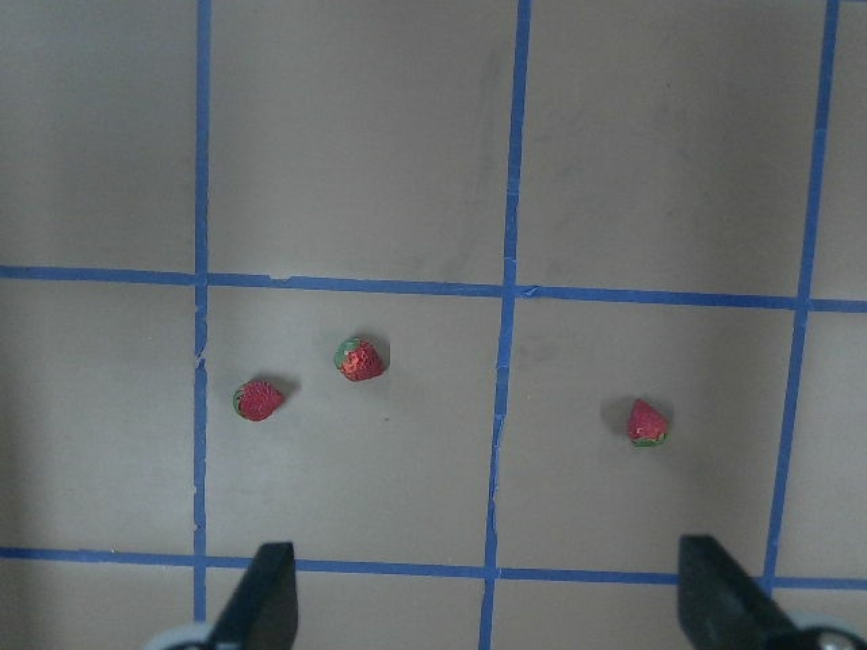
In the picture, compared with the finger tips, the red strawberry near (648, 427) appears higher.
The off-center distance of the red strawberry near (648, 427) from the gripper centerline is 14.9 cm right.
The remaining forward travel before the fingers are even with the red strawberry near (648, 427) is 32.2 cm.
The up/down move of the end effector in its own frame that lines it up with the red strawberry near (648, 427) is 5.3 cm down.
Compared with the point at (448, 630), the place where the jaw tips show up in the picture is higher.
